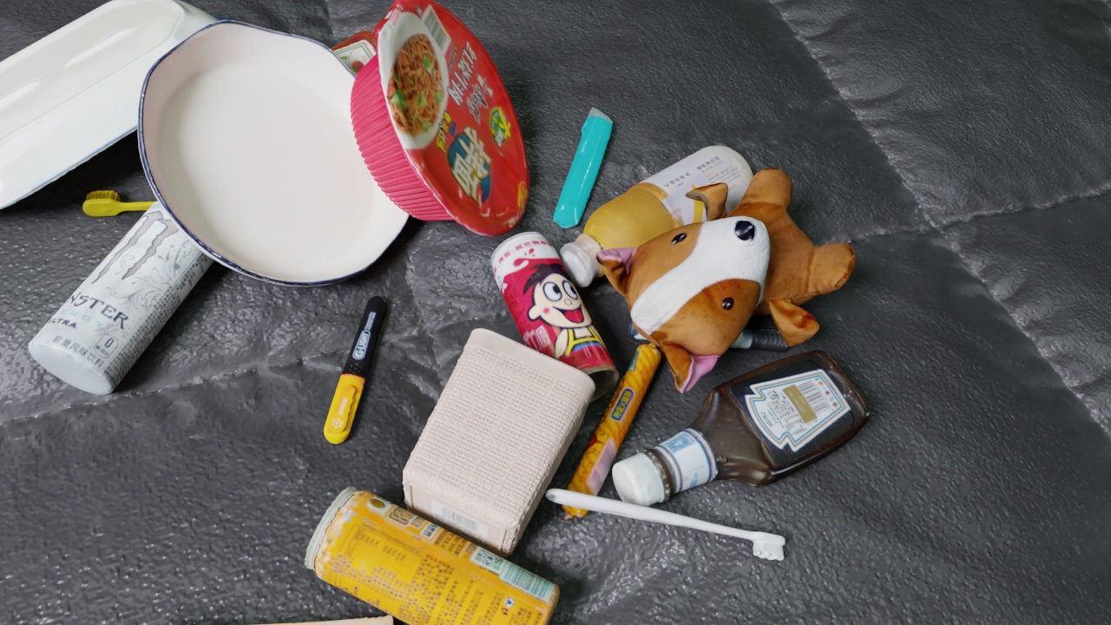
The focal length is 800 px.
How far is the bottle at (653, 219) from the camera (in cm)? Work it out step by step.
Edge pixels: (562, 261), (747, 163)
Real size ≈ 17.6 cm
Size in pixels = √((747 − 562)² + (261 − 163)²) = 209 px
Distance = focal length × real size ÷ size in pixels = 800 × 17.6 ÷ 209 = 67.4 cm
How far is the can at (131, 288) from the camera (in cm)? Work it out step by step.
Edge pixels: (186, 235), (58, 378)
Real size ≈ 13.5 cm
Size in pixels = √((186 − 58)² + (378 − 235)²) = 192 px
Distance = focal length × real size ÷ size in pixels = 800 × 13.5 ÷ 192 = 56.2 cm
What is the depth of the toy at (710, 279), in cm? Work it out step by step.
Edge pixels: (672, 374), (852, 249)
Real size ≈ 16.5 cm
Size in pixels = √((852 − 672)² + (374 − 249)²) = 219 px
Distance = focal length × real size ÷ size in pixels = 800 × 16.5 ÷ 219 = 60.3 cm
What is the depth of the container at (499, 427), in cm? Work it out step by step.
Edge pixels: (538, 352), (452, 528)
Real size ≈ 12.8 cm
Size in pixels = √((538 − 452)² + (528 − 352)²) = 196 px
Distance = focal length × real size ÷ size in pixels = 800 × 12.8 ÷ 196 = 52.2 cm
